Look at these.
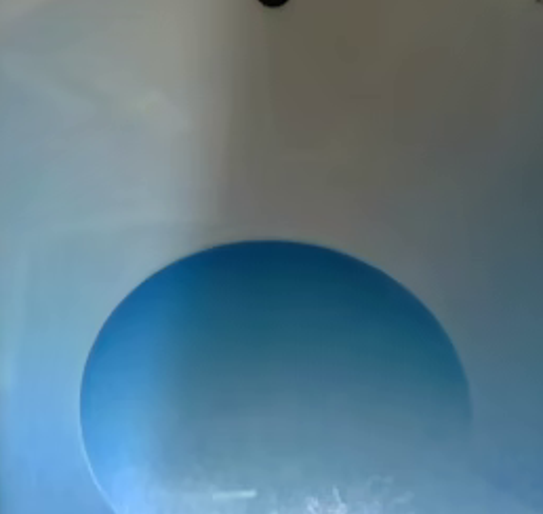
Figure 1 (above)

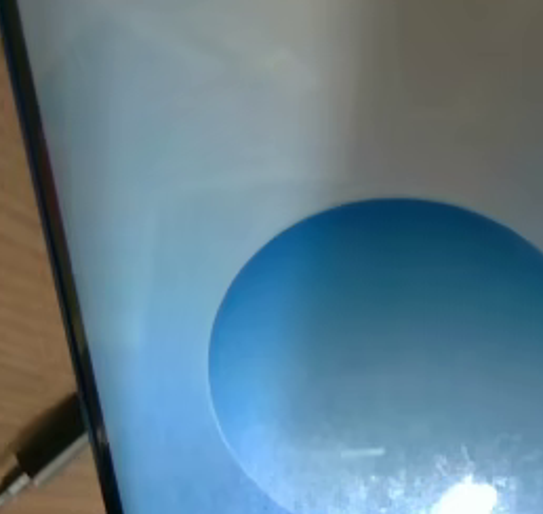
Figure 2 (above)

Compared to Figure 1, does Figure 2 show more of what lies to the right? no
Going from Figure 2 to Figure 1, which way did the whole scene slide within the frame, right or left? left
